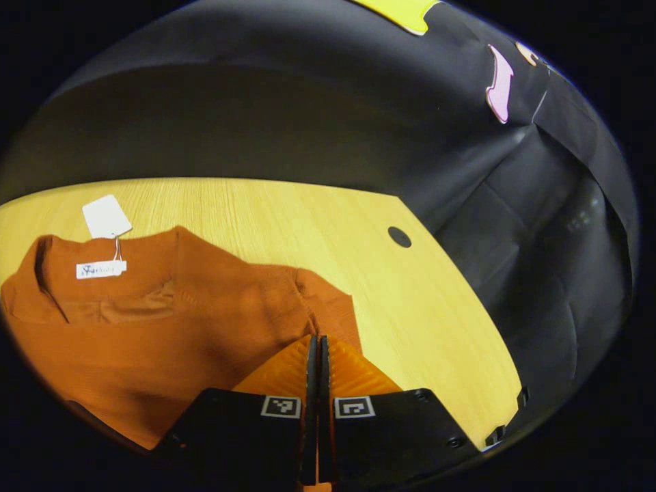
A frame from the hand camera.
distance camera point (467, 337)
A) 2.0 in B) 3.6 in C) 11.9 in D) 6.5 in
C)
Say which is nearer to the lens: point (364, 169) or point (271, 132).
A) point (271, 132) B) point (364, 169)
A)
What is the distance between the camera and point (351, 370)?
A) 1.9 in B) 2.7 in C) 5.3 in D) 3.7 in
D)
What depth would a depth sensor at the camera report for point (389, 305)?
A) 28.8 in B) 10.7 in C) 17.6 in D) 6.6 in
B)
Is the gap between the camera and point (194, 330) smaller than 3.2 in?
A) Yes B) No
B)
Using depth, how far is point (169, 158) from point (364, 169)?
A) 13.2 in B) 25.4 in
A)
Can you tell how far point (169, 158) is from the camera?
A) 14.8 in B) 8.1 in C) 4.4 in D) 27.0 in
B)
